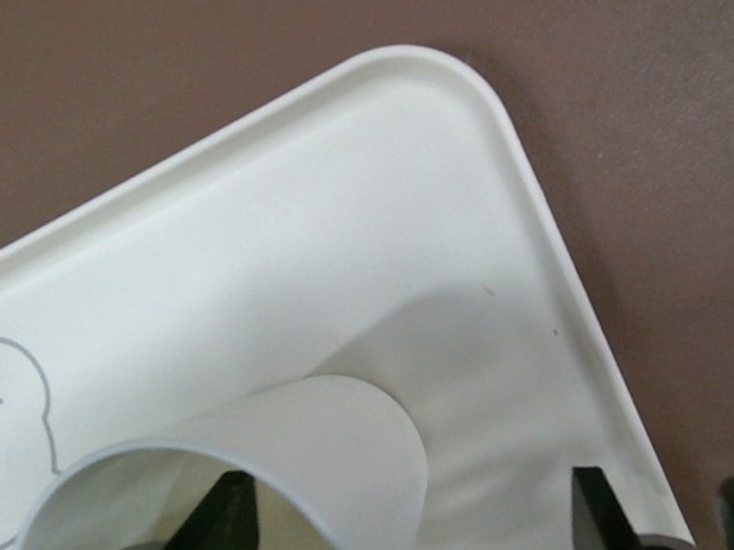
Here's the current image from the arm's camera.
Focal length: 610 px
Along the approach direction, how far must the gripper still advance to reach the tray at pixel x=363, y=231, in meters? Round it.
0.03 m.
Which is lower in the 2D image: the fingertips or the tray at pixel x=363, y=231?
The fingertips.
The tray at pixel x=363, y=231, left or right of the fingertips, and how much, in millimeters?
Left 16 mm.
